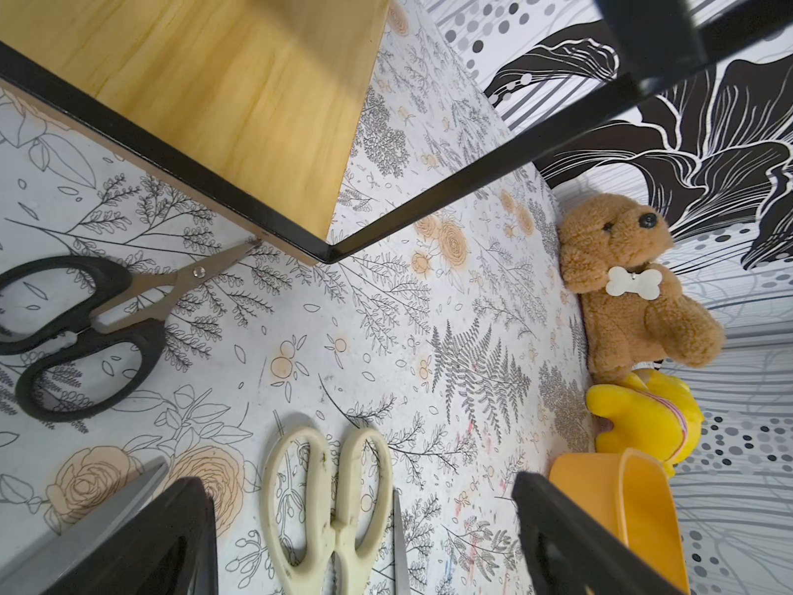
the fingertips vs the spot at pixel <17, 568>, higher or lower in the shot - higher
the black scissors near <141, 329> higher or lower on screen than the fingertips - higher
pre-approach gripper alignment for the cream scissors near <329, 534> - 12 millimeters to the left and 90 millimeters down
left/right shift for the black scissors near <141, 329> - 90 millimeters to the left
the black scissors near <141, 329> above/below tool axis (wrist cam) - 13 millimeters up
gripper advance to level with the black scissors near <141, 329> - 60 millimeters
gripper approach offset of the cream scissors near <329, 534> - 40 millimeters
